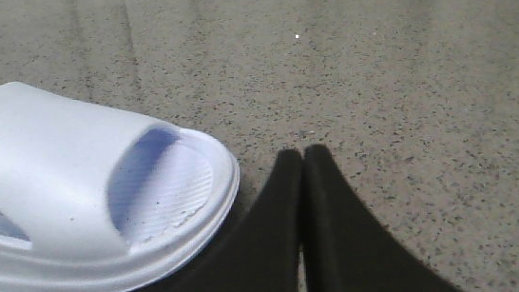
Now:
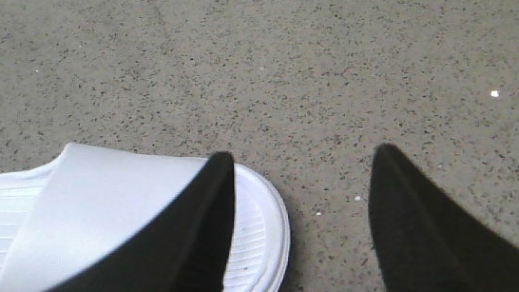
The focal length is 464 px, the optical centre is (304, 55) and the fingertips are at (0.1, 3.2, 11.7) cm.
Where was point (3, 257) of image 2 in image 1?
out of view
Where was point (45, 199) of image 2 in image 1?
out of view
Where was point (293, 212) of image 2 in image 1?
[245, 188]
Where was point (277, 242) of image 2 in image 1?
[221, 187]
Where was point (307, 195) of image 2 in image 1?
[263, 175]
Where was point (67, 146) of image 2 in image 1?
[10, 83]
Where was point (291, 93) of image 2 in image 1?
[260, 98]
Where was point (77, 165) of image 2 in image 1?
[16, 95]
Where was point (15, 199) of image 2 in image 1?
out of view
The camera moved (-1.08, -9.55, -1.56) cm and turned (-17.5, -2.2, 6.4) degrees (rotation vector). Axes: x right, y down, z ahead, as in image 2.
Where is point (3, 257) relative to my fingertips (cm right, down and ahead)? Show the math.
Same point in image 1: out of view, so can't triangulate
Estimated depth: about 23.9 cm
Right of the camera = (x - centre x) * depth / focal length = (3 - 304) * 23.9 / 464 = -15.5 cm
Down from the camera = (y - centre y) * depth / focal length = (257 - 55) * 23.9 / 464 = 10.4 cm
Offset = (right, down, depth) - fingertips = (-15.5, 10.4, 23.9) - (0.1, 3.2, 11.7) = (-15.6, 7.2, 12.2) cm
Is that point where the fingertips would close? no
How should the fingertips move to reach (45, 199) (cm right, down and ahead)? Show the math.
Same point in image 1: out of view, so can't triangulate
Estimated depth: about 23.3 cm
Right of the camera: about -12.9 cm
Down from the camera: about 7.1 cm
Offset = (right, down, depth) - fingertips = (-12.9, 7.1, 23.3) - (0.1, 3.2, 11.7) = (-13.0, 3.9, 11.6) cm
Is that point where the fingertips would close? no
